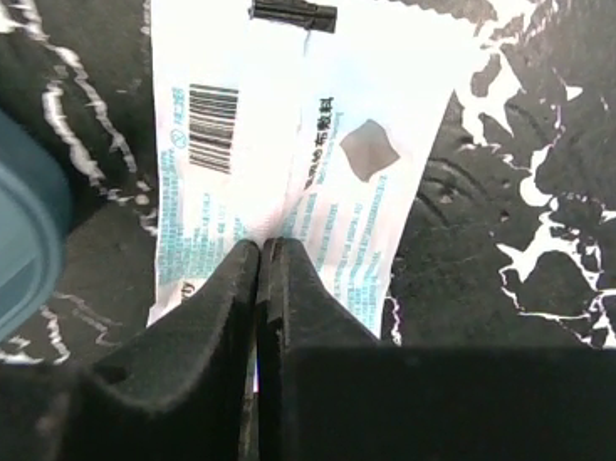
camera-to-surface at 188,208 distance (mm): 146
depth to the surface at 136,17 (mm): 152
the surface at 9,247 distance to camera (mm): 179
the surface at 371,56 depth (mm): 124
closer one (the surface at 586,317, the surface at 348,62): surface at 348,62
